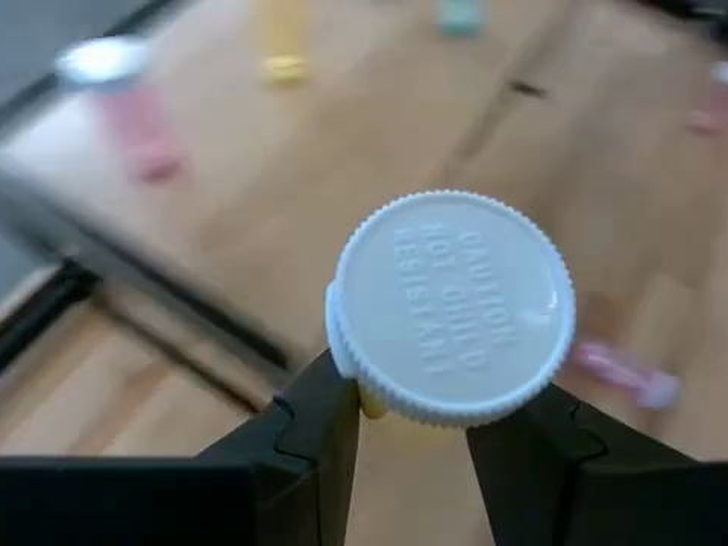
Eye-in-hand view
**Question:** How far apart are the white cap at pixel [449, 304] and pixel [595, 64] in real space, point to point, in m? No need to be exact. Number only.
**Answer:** 0.55

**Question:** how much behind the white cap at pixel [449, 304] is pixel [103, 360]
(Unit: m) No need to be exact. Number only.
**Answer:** 0.28

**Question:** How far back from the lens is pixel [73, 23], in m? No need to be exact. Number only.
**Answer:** 1.73

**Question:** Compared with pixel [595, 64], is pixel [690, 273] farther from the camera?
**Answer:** no

